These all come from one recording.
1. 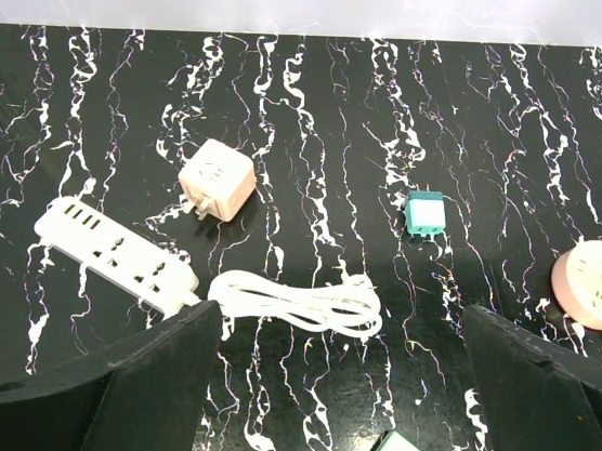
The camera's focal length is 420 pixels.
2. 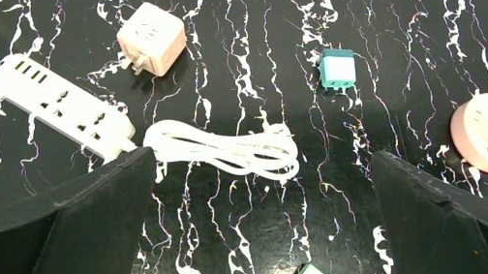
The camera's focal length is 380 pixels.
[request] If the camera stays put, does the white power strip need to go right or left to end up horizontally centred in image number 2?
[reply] right
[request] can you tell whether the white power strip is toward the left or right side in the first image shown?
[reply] left
